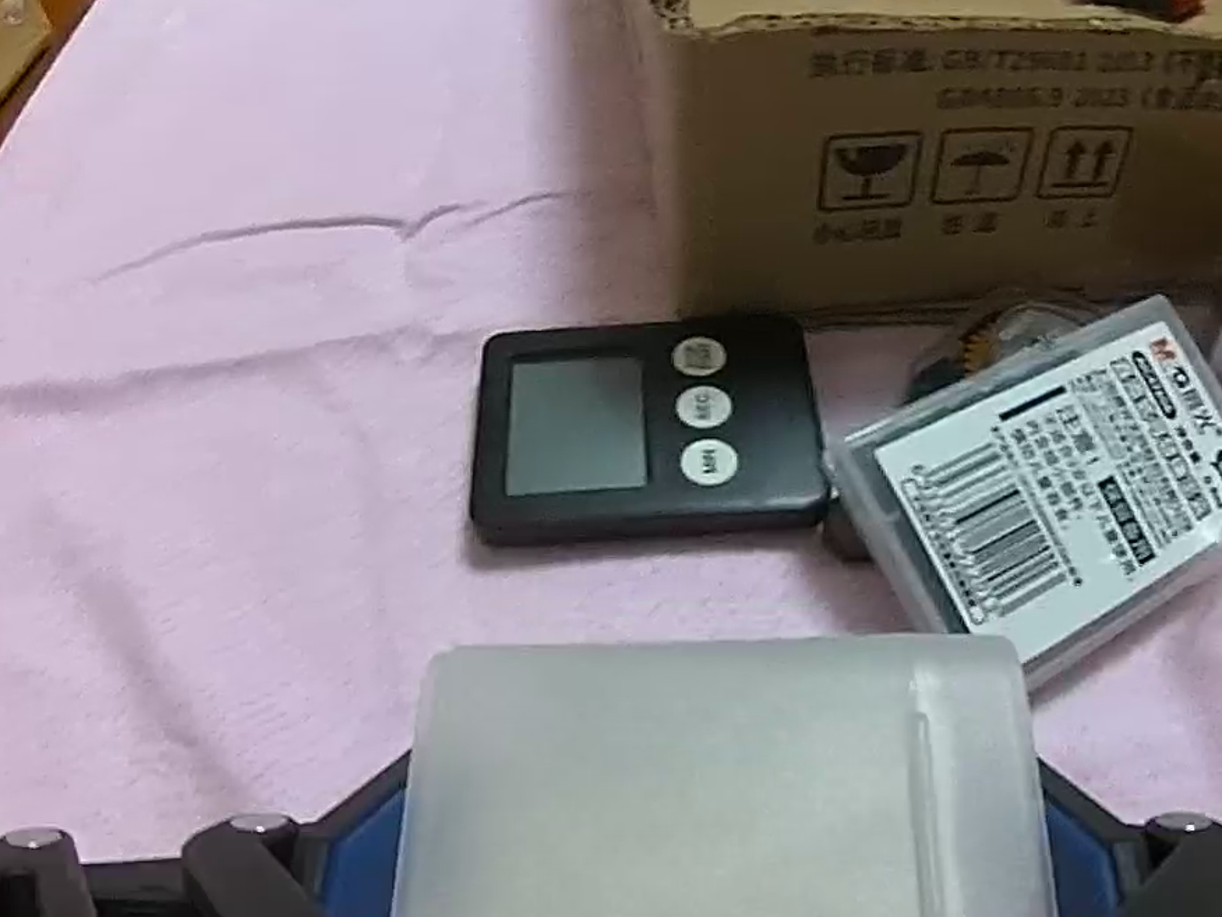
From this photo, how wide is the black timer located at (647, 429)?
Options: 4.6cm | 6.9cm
6.9cm
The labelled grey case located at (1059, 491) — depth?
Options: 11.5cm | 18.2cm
18.2cm
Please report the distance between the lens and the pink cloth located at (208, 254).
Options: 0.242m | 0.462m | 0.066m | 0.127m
0.242m
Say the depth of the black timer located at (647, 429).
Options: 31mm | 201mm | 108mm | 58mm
201mm
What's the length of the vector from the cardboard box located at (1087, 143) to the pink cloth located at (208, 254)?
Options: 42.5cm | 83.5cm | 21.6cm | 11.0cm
21.6cm
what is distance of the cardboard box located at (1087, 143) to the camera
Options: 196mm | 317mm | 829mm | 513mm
196mm
